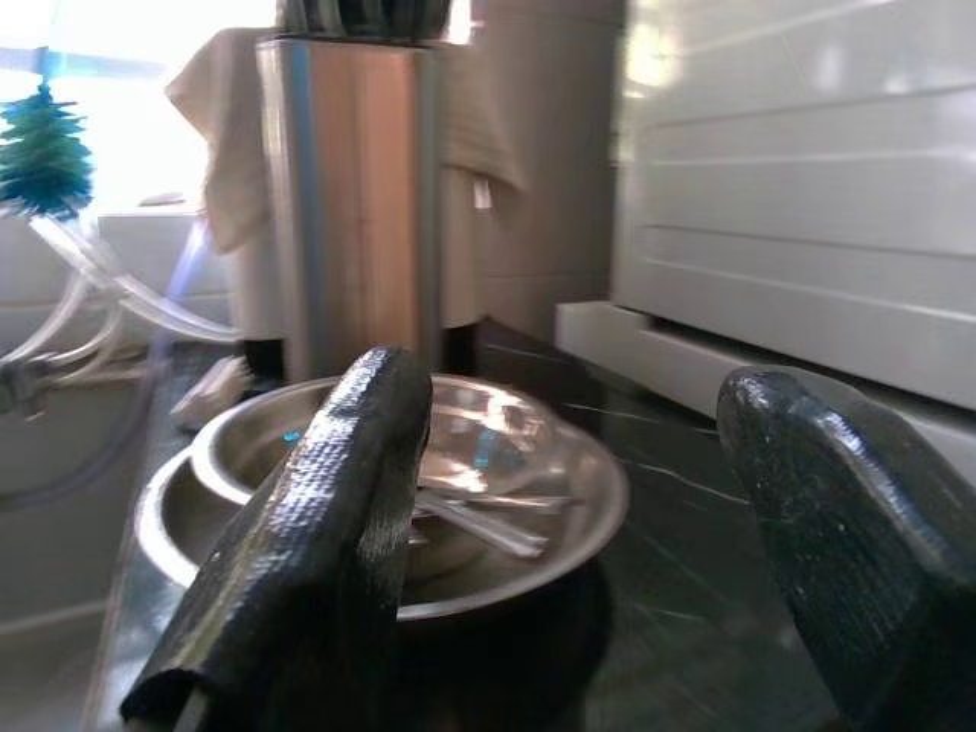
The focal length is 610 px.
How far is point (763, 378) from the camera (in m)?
0.090
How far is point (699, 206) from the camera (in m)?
0.482
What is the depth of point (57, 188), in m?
0.400
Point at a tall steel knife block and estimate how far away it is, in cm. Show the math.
Pixel: (351, 105)
Edge pixels: (271, 210), (439, 196)
Span in the image = √((439 − 271)² + (210 − 196)²) = 169 px
True span ≈ 10.8 cm
Distance from the camera = focal length × true span / span in the image = 610 × 10.8 / 169 = 39.0 cm
